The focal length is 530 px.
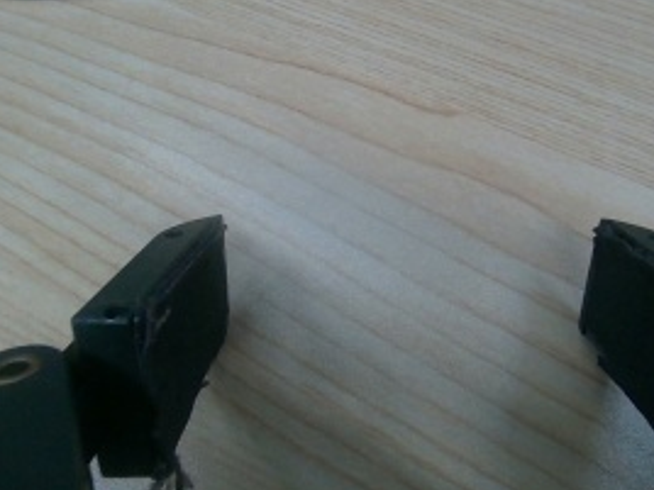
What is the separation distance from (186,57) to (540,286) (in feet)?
0.353

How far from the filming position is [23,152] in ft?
0.434

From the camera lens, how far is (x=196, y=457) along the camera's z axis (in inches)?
3.90

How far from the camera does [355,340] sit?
0.352ft

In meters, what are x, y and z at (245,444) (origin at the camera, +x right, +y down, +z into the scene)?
(-0.015, 0.037, 0.100)

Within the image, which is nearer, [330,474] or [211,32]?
[330,474]

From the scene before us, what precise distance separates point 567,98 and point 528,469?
9.0cm

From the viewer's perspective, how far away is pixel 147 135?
5.23 inches

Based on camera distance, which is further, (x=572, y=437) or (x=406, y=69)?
(x=406, y=69)

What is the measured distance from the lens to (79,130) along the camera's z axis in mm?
134

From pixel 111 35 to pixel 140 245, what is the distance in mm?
69

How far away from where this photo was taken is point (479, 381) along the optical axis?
0.336 ft

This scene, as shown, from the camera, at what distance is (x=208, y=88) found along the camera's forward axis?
13.9 centimetres

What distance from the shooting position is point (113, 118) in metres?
0.136

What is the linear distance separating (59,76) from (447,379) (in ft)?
0.409

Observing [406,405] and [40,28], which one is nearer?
[406,405]

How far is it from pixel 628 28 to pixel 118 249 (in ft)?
0.477

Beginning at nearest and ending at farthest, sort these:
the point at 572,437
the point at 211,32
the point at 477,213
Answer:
the point at 572,437 → the point at 477,213 → the point at 211,32

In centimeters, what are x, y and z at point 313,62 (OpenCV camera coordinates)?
(-0.3, -4.9, 14.2)

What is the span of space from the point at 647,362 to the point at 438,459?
4.0cm

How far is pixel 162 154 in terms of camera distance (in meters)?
0.130

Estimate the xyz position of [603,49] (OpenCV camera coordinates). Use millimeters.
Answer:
(75, -53, 138)

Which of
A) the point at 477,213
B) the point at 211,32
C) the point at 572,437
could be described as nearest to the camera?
the point at 572,437
